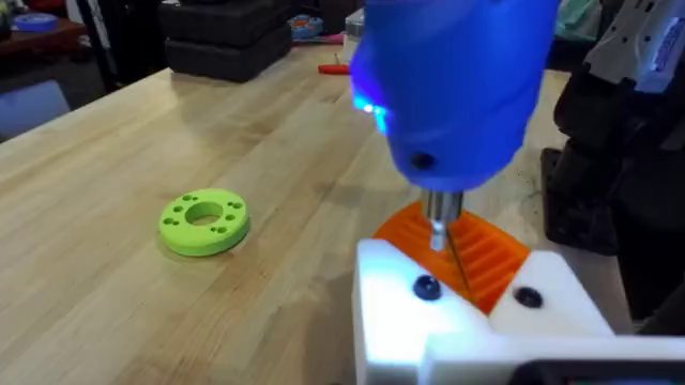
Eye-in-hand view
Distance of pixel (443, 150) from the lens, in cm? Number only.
9.5

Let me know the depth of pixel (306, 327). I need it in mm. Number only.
323

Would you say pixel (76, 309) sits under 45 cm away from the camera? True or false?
true

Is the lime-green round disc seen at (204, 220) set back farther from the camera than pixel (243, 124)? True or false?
false

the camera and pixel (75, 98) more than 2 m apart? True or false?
true

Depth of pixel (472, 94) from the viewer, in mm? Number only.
86

